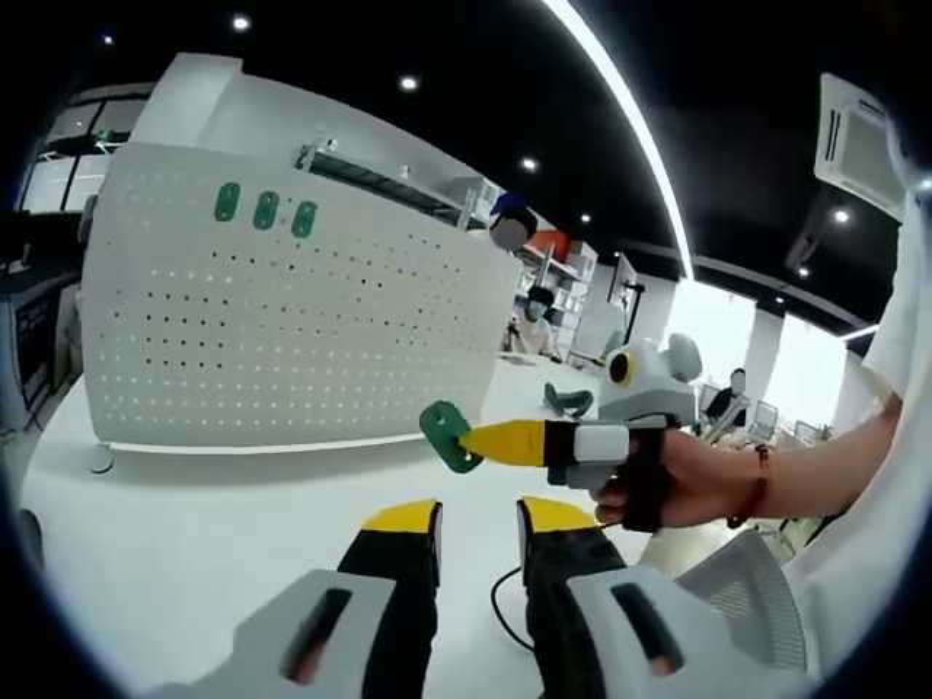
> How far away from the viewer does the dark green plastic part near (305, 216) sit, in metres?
Approx. 0.298 m
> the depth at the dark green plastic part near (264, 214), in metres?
Approx. 0.262 m
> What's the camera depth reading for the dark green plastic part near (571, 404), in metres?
Approx. 0.962 m
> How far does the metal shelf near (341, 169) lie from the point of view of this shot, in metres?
Approx. 1.929 m
